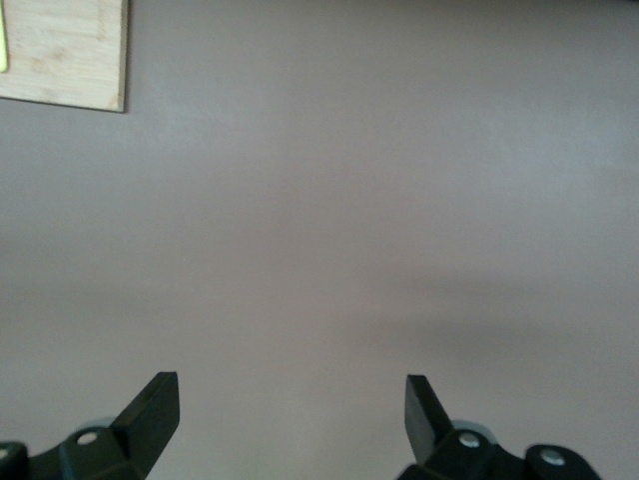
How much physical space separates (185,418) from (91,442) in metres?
0.601

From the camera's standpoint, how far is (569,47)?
53.9 centimetres

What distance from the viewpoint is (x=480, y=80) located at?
0.546 m

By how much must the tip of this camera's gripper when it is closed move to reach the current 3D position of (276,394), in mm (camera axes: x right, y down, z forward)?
(-64, 188, 460)

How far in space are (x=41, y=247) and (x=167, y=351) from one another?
247 mm

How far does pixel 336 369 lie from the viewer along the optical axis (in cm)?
61.7

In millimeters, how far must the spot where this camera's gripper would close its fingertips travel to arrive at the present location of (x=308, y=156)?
439

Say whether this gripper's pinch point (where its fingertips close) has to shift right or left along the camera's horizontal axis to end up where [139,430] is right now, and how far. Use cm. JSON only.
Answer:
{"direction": "left", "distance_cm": 4.5}

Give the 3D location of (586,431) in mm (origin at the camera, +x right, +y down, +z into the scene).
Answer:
(440, 315, 636)

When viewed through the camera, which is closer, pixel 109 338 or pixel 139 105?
pixel 139 105

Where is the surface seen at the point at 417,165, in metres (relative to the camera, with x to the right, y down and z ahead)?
(0.140, -0.111, 0.565)

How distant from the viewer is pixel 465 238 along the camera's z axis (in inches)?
22.96

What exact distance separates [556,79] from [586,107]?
6.1cm

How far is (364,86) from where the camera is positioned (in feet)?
1.794

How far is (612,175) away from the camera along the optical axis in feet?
1.865

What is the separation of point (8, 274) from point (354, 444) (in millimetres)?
611

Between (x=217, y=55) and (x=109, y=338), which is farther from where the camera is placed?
(x=109, y=338)

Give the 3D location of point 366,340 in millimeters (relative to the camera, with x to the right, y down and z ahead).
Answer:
(71, 156, 609)

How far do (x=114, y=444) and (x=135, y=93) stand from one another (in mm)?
551

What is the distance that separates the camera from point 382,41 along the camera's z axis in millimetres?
537

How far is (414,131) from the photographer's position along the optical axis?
1.829 feet

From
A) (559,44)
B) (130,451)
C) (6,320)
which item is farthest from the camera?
(6,320)

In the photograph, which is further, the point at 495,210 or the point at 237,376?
the point at 237,376

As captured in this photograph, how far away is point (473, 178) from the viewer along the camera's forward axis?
569 mm

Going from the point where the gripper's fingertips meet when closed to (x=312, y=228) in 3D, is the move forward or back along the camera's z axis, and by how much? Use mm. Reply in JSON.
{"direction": "forward", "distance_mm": 416}

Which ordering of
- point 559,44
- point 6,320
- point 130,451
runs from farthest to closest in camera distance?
point 6,320 → point 559,44 → point 130,451

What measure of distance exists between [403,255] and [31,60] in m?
0.591
